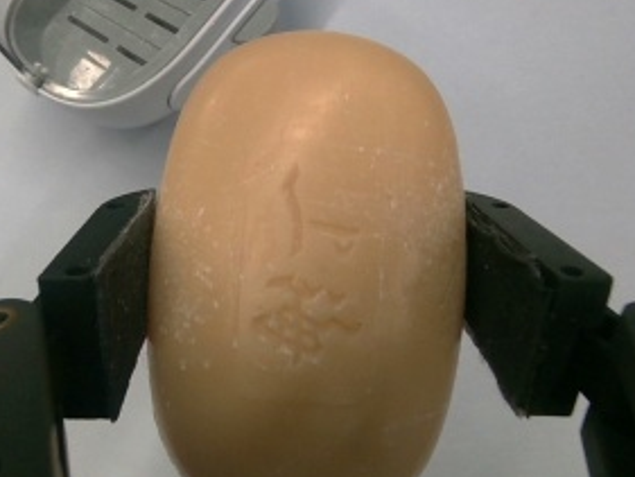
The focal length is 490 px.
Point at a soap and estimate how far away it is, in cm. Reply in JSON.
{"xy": [306, 292], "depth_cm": 7.8}
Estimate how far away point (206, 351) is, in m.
0.081
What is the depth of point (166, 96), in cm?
17.0
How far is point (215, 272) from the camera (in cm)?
8.2
